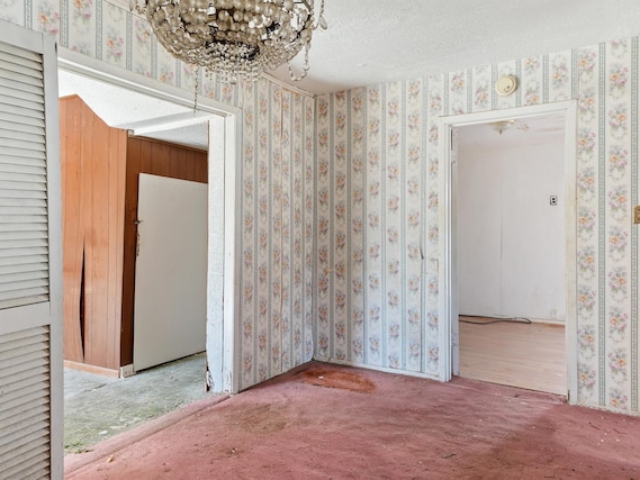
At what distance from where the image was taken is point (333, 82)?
140 inches

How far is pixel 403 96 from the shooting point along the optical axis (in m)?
3.50

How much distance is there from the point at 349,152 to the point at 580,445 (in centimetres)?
257

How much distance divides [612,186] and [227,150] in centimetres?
250

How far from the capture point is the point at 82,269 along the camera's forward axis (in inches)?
147

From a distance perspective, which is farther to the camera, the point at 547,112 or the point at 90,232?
the point at 90,232

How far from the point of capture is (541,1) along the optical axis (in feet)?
7.48

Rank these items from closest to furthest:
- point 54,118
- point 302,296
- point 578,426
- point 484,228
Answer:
point 54,118, point 578,426, point 302,296, point 484,228

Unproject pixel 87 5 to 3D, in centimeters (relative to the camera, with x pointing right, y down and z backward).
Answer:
(-112, -113, -218)

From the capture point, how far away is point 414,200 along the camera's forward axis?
3.46 meters

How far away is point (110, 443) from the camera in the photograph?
2.40 metres

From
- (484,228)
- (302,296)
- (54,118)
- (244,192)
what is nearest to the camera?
(54,118)

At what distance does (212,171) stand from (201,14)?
1911 mm

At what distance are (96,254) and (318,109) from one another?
7.25 feet

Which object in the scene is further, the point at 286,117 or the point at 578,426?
the point at 286,117

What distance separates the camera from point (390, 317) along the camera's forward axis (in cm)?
357

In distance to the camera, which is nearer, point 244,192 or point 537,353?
point 244,192

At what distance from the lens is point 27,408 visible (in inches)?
69.9

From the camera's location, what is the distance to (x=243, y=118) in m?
3.15

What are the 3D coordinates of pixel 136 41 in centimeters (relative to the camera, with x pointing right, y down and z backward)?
(-98, -107, -243)

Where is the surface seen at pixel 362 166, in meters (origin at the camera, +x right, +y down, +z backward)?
(0.35, -0.60, -3.69)

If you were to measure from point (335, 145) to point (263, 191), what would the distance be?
844mm

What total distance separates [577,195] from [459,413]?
159cm
